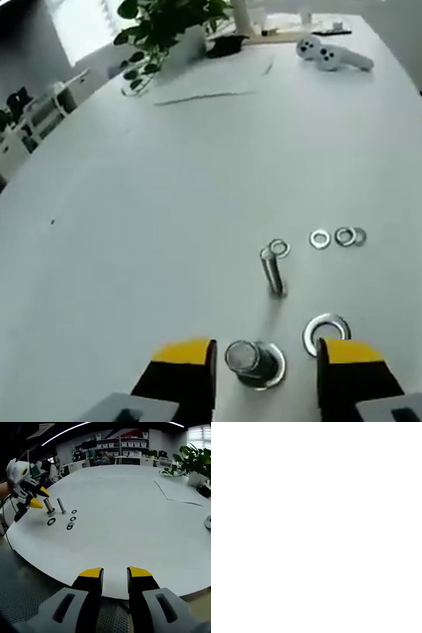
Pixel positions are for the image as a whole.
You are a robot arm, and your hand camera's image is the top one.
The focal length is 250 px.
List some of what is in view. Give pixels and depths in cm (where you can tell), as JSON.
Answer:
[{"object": "small washer", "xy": [280, 248]}, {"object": "white table", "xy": [164, 177], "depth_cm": 33.8}, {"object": "loose large washer", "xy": [326, 332]}, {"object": "threaded stud", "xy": [244, 358], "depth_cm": 11.1}]

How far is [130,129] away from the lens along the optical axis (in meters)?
0.497

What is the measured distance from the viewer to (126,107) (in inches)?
24.63

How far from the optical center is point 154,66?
0.617m

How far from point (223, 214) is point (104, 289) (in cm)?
15.5

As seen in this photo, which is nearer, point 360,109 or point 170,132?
point 360,109

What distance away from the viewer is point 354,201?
22.0 cm

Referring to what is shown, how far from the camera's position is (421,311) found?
0.438ft

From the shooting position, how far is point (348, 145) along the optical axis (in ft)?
0.895

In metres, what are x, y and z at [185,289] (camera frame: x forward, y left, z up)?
(0.220, 0.024, -0.070)

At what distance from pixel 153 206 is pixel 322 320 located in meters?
0.228

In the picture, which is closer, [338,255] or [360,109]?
[338,255]

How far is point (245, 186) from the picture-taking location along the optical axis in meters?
0.277

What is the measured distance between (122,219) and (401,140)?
37.7 cm

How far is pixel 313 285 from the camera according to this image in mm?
184

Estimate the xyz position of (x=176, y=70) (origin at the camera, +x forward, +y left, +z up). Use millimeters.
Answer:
(733, 133, 457)

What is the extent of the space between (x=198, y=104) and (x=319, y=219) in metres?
0.355

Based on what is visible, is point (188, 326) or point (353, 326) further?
point (188, 326)
